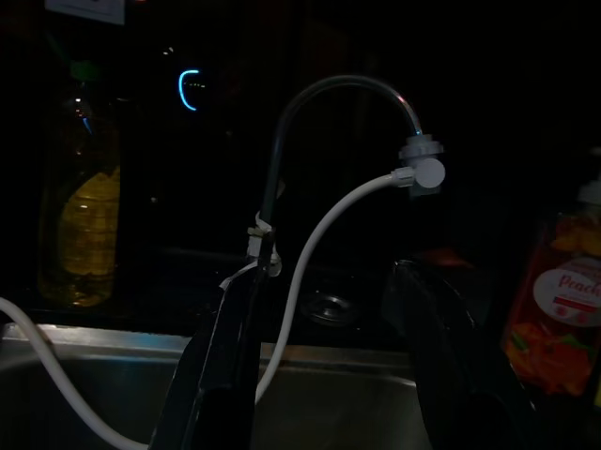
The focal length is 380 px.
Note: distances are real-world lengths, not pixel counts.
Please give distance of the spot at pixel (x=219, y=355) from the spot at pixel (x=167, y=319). 39.8 cm
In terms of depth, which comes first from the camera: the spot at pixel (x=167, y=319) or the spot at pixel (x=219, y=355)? The spot at pixel (x=219, y=355)
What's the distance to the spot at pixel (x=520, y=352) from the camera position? 42.1 cm
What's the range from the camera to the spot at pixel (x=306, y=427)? 43.8 cm
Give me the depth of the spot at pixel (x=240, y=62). 45.5 cm
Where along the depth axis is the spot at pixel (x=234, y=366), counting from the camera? 6.7 cm
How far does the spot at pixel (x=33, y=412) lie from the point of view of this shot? 35.8 cm
